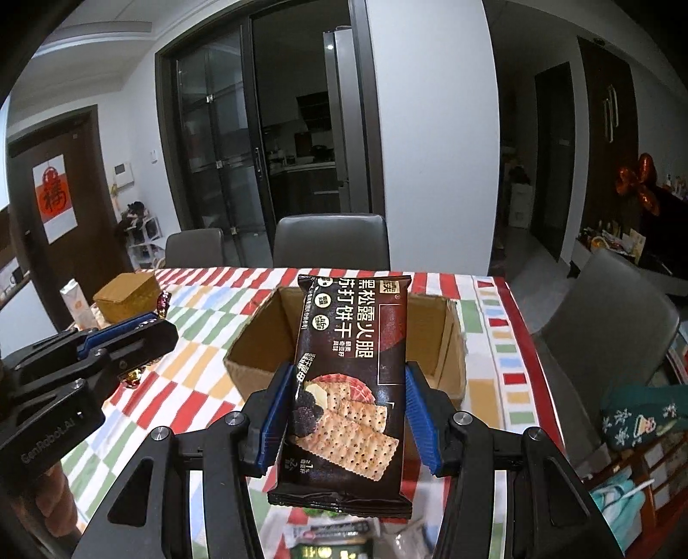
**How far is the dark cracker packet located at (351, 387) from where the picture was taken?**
10.4 centimetres

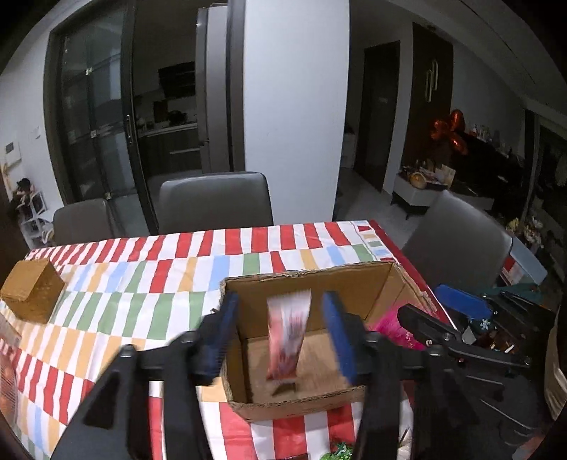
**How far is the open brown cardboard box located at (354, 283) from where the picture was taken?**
28.0 centimetres

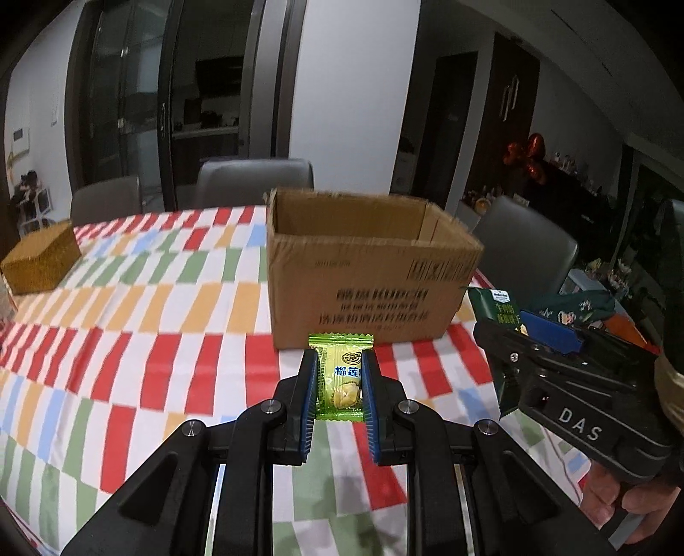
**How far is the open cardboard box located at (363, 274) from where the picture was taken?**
25.0 centimetres

